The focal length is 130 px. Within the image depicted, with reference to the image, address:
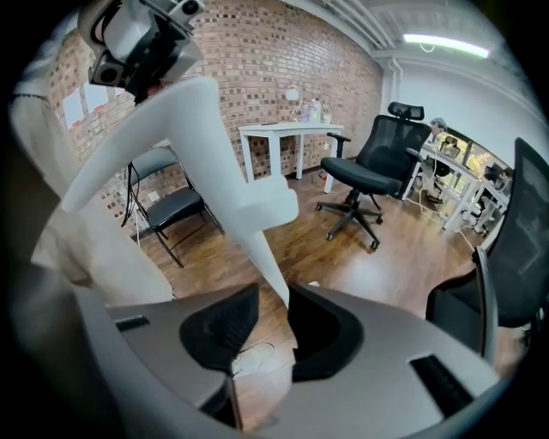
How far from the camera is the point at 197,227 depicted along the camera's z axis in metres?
1.159

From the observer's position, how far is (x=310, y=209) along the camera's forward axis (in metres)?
1.268

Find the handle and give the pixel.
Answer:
(262, 249)

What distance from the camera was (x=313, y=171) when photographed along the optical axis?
79.21 inches

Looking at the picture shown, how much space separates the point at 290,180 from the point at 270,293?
1495 mm

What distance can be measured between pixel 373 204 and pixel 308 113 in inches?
47.07

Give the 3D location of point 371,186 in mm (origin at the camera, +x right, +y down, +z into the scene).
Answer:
(503, -163, 567)

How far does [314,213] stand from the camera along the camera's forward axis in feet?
3.985

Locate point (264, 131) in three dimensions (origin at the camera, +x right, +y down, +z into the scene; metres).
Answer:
(-0.063, -0.583, 0.774)

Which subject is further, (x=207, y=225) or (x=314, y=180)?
(x=314, y=180)

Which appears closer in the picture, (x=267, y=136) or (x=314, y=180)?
(x=267, y=136)

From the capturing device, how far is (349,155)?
2340mm

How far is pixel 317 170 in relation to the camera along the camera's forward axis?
2041 millimetres

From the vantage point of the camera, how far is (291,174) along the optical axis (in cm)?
180.4

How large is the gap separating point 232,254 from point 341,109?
256.4 centimetres

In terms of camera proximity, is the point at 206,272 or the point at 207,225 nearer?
the point at 206,272

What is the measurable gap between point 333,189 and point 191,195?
1.533 metres

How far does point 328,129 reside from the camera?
0.921 metres
